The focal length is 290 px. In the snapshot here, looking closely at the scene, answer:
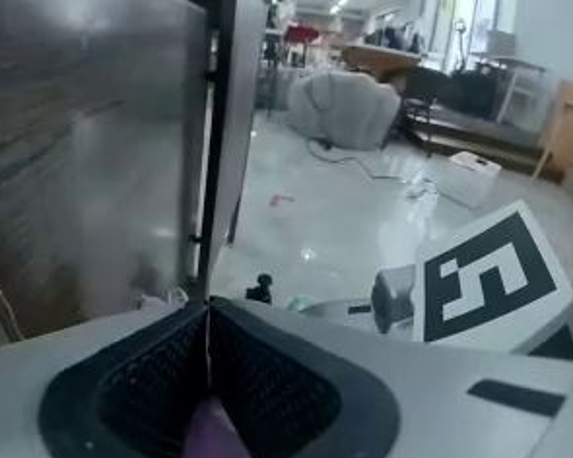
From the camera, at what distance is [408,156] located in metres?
2.271

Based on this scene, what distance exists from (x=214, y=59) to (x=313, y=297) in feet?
2.502

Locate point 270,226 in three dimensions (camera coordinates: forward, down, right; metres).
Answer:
(1.187, -0.010, -0.059)

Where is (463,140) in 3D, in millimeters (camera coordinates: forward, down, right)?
(2679, -745, 1717)

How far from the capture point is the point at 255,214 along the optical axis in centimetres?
124.2

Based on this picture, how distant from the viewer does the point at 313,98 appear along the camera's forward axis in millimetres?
1983

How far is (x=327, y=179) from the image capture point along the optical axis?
5.458 feet

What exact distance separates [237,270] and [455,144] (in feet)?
8.012

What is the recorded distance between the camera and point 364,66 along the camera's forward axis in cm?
233.3

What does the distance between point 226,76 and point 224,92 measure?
0.021 metres

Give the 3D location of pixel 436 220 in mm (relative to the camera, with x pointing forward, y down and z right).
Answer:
(1512, -21, 755)

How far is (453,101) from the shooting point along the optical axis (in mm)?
3478

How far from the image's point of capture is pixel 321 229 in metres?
1.237

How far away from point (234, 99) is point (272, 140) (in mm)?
1720

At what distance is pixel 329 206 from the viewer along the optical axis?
1.406 meters

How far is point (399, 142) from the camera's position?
2.551m

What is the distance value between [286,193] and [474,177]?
1085 millimetres
